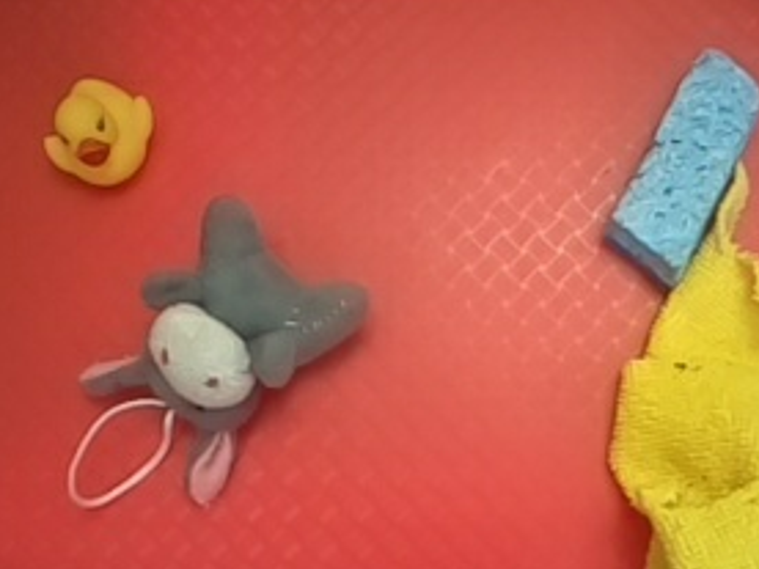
Would a ruler show the duck as wider than 5 cm?
no

